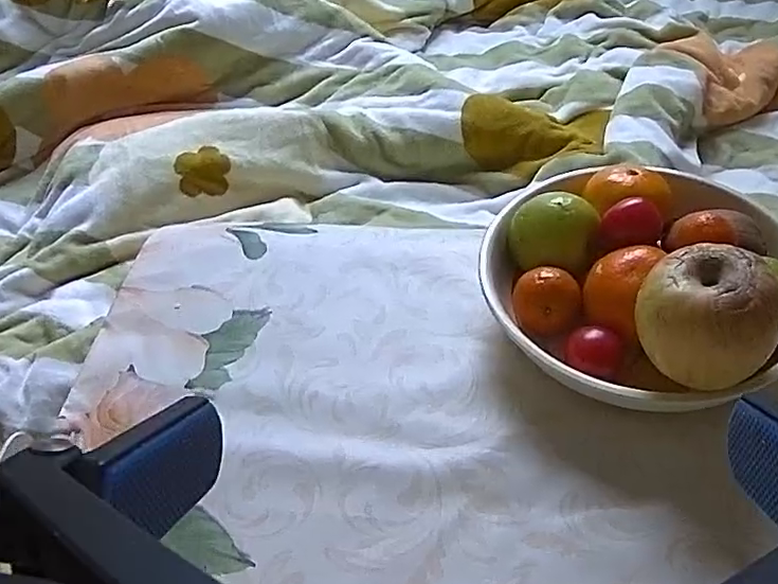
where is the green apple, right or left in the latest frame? right
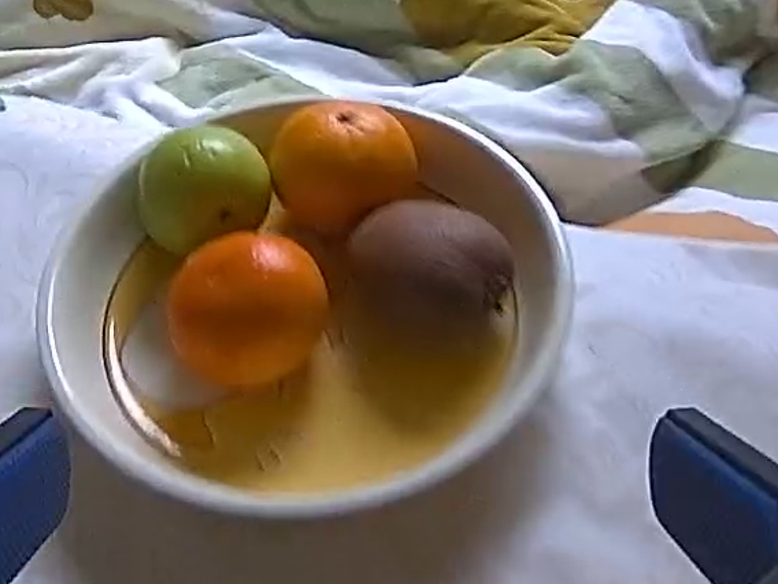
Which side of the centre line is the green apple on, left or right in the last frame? left
